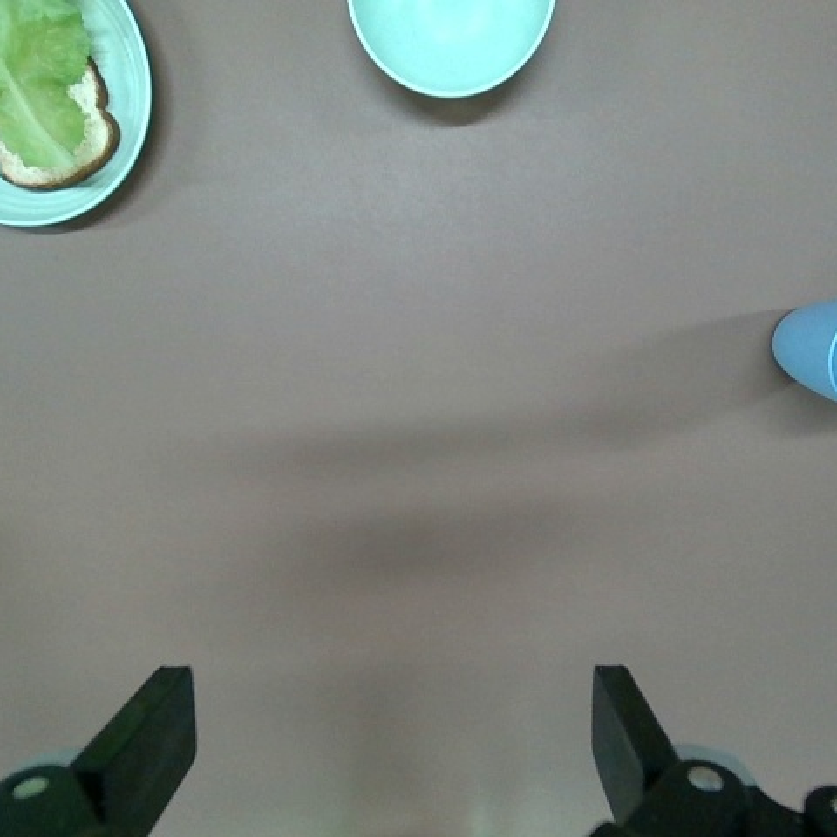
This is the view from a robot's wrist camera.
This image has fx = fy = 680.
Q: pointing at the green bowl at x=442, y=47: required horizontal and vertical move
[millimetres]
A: 13 mm right, then 297 mm up.
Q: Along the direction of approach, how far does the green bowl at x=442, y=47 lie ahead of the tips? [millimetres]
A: ~330 mm.
